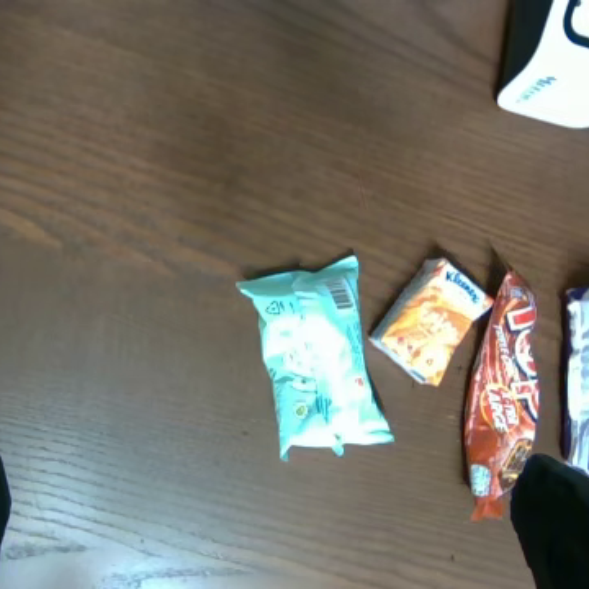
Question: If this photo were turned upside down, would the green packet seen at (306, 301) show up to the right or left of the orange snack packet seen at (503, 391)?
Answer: right

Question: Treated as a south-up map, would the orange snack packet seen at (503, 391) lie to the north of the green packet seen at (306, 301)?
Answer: yes

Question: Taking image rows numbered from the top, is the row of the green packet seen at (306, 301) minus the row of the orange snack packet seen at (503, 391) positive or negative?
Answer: negative

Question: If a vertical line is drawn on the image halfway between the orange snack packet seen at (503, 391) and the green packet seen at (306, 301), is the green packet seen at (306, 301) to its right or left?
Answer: left

